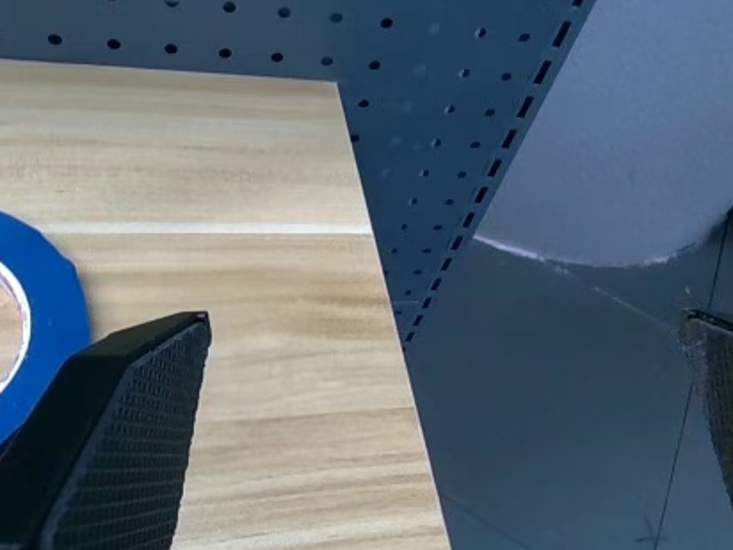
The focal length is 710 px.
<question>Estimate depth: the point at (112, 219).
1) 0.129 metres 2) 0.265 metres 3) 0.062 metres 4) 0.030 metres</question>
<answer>2) 0.265 metres</answer>
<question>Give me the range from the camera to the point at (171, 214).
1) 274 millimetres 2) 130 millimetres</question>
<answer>1) 274 millimetres</answer>
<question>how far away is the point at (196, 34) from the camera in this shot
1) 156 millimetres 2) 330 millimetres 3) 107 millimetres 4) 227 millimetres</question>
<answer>2) 330 millimetres</answer>
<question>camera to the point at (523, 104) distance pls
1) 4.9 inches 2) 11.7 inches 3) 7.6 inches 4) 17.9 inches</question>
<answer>4) 17.9 inches</answer>
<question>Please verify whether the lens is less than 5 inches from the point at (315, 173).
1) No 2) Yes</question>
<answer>1) No</answer>
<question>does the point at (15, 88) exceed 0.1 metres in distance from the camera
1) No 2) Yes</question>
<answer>2) Yes</answer>
